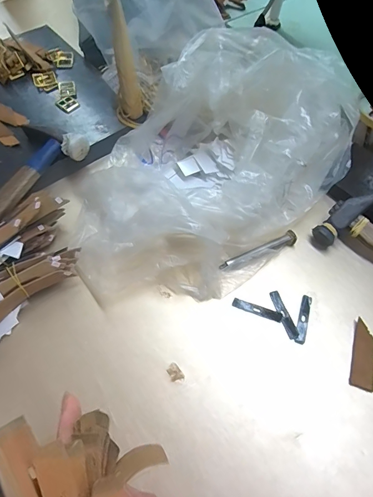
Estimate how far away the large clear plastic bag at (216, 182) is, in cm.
39.3
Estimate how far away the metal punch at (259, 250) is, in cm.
39.7
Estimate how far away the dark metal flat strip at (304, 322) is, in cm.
36.2
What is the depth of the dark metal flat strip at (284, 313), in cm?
36.4
